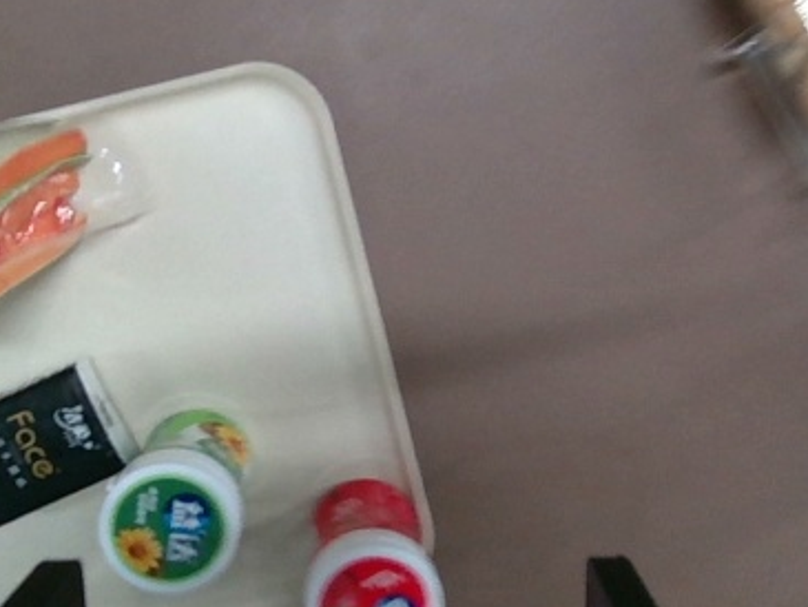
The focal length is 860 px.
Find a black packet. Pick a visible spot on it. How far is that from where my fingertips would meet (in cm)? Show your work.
Where the fingertips would meet: pixel (343, 567), depth ≈ 15.5 cm
Black packet: pixel (45, 439), depth ≈ 37.9 cm
Ahead = object depth - fingertip depth = 37.9 - 15.5 = 22.4 cm
Right of the fingertips ≈ -14.7 cm
Down from the fingertips ≈ 2.1 cm
Straight-line distance = sqrt(ahead^2 + right^2 + down^2) = sqrt(22.4^2 + (-14.7)^2 + 2.1^2) = 26.9 cm
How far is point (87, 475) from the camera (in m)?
0.385
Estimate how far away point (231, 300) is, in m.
0.408
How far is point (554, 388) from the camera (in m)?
0.428
